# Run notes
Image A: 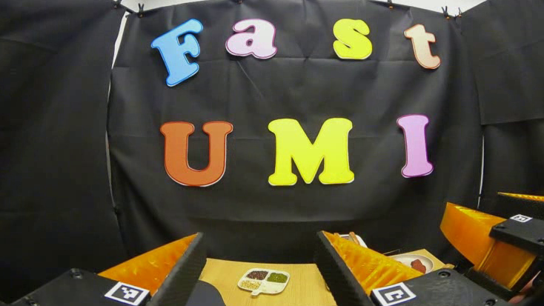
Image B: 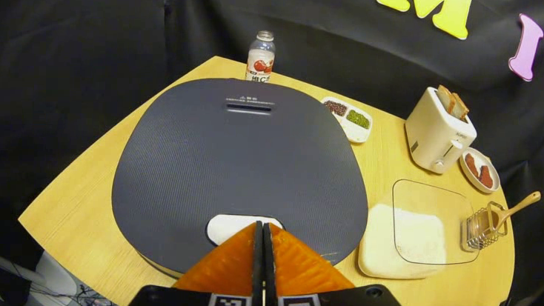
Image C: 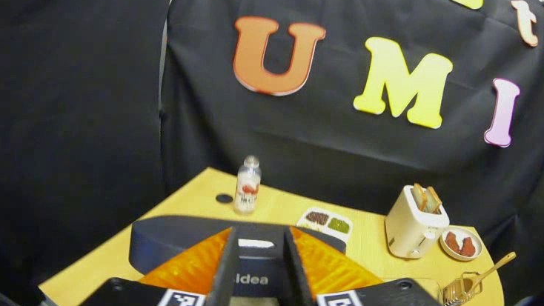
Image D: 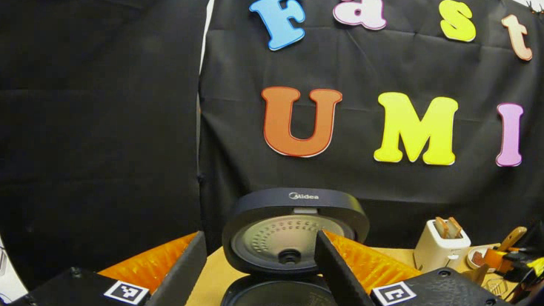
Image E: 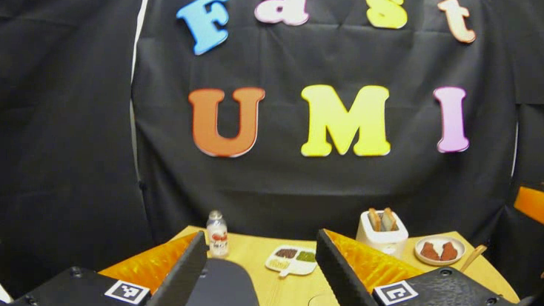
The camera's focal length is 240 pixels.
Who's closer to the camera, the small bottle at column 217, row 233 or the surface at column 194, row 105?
The small bottle at column 217, row 233.
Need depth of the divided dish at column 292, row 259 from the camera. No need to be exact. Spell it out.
Sixty-six centimetres.
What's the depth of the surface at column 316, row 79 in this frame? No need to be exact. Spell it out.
Eighty-four centimetres.
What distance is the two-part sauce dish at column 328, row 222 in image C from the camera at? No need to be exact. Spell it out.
Sixty-four centimetres.
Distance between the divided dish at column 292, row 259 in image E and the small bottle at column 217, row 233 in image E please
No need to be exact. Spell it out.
Twenty-four centimetres.
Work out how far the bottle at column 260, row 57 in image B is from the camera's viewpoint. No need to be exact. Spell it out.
Forty-eight centimetres.
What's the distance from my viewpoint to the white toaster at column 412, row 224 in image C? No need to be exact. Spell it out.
Forty-eight centimetres.
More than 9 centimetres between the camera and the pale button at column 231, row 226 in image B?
Yes.
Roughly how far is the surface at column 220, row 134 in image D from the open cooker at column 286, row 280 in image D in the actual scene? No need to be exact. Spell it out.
Seventy-six centimetres.
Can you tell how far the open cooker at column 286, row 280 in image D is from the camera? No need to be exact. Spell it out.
Thirty-eight centimetres.
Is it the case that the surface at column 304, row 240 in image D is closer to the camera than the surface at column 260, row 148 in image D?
Yes.
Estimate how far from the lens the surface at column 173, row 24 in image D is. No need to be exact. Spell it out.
Seventy-eight centimetres.
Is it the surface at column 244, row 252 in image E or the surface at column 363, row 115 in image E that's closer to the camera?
The surface at column 244, row 252 in image E.
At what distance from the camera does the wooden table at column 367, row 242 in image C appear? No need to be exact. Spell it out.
Fifty-eight centimetres.
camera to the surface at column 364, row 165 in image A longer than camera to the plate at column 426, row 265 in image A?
Yes.
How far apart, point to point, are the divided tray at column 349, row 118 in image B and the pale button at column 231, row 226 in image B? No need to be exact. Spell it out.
Fifty centimetres.
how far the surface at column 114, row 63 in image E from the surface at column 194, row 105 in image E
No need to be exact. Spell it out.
Forty-four centimetres.
